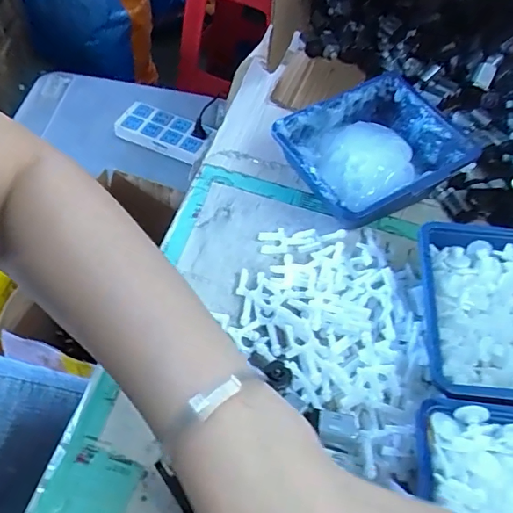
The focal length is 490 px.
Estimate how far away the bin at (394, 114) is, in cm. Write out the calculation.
Edges: (307, 186), (436, 109)
Physical span ≈ 12.0 cm
Span in pixels = √((436 − 307)² + (186 − 109)²) = 150 px
Distance = focal length × physical span ÷ span in pixels = 490 × 12.0 ÷ 150 = 39.2 cm
